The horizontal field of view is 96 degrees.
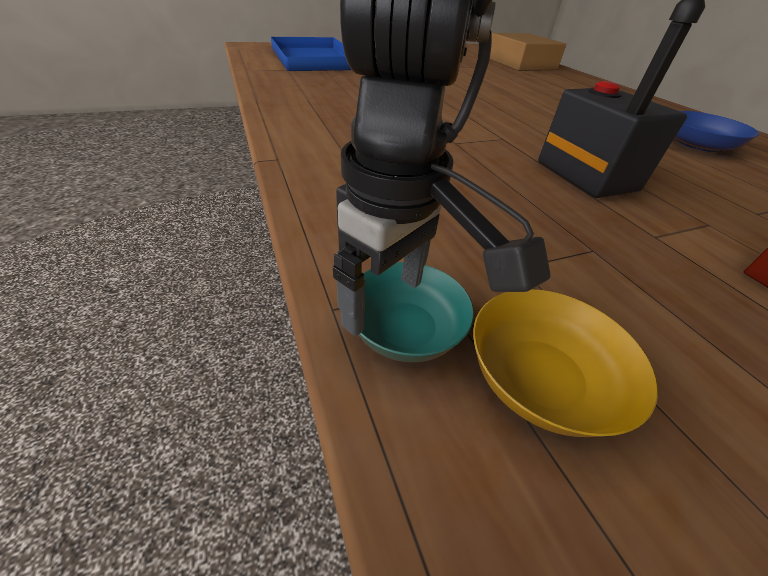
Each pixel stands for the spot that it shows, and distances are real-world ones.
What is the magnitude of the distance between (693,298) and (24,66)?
167.42 inches

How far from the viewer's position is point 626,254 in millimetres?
546

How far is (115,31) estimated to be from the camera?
2.72 m

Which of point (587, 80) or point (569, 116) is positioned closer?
point (569, 116)

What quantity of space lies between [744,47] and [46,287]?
456.9 centimetres

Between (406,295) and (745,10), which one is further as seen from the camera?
(745,10)

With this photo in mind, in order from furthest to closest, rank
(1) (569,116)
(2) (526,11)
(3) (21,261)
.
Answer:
1. (2) (526,11)
2. (3) (21,261)
3. (1) (569,116)

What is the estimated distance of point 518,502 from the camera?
0.926 ft

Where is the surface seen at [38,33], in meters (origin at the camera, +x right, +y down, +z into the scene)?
(-2.583, -1.903, 2.588)

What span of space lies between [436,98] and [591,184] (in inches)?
24.95

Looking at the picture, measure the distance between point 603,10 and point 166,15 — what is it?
3.98 m

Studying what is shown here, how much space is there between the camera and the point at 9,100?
2769mm

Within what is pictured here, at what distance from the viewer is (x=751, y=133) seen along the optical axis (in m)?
0.89

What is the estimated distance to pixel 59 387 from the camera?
1.17 metres

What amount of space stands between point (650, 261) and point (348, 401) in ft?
1.68

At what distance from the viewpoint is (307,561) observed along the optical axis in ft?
2.87

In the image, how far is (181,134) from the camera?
277.0cm

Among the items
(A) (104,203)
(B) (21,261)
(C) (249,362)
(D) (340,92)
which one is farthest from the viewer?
(A) (104,203)

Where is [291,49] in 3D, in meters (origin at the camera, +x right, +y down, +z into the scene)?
(-0.403, -1.039, 1.507)

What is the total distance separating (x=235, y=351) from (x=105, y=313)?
59.4cm

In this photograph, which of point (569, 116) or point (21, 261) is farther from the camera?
point (21, 261)

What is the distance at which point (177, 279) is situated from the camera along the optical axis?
1.58 m

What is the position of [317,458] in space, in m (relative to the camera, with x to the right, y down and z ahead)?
(-0.203, 0.520, 1.055)
